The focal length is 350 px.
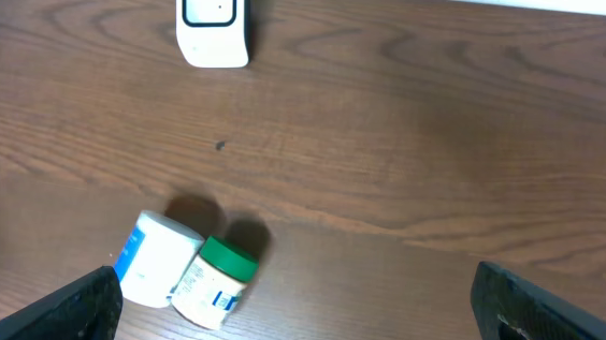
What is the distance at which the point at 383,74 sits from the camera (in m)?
0.479

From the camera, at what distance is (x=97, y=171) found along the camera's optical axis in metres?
0.469

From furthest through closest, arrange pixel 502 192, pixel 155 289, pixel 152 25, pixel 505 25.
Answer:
pixel 152 25 > pixel 505 25 > pixel 502 192 > pixel 155 289

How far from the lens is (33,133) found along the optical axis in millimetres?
487

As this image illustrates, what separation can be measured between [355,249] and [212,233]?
0.180m

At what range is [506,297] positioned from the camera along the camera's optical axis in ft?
0.282

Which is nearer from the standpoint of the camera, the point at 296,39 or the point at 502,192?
the point at 502,192

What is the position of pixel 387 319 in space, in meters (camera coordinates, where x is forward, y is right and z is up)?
(0.407, 0.097, -0.173)

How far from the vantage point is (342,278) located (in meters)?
0.420

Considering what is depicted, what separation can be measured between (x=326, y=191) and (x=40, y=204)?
1.281 feet

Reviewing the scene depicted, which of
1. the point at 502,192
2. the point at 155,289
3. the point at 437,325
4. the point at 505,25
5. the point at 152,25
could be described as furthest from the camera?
the point at 152,25

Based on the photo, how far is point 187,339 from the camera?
0.412 metres

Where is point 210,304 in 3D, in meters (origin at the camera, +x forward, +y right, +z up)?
(0.363, -0.098, -0.141)

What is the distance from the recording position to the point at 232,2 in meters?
0.433

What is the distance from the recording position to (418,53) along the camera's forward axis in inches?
19.03

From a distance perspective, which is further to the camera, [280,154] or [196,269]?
[280,154]

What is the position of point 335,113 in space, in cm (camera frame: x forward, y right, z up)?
(46.9, 4.4, 7.6)

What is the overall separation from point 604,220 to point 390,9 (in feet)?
1.243

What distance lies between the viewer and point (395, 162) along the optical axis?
17.71 inches

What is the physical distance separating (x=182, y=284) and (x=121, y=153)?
0.709ft

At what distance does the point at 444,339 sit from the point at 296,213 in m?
0.221

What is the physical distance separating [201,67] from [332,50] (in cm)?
18.8

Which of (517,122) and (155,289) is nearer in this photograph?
(155,289)
